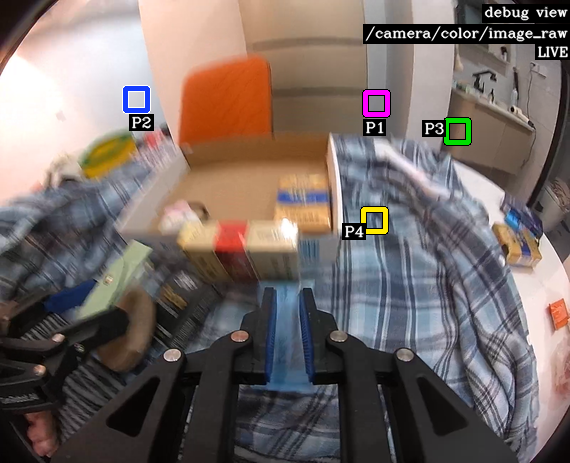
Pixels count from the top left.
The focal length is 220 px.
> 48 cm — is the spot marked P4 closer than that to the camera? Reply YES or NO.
YES
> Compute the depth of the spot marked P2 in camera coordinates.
206.2 cm
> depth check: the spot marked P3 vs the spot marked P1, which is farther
The spot marked P1
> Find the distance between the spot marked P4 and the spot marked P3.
125.0 cm
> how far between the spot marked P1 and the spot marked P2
298.9 cm
